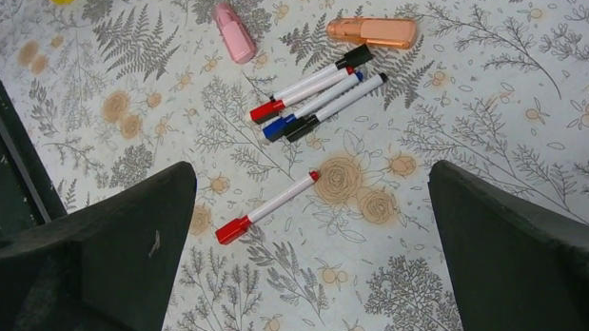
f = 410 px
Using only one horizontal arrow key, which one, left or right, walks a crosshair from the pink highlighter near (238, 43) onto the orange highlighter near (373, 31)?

Right.

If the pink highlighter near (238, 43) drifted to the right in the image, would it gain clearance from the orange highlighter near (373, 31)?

No.

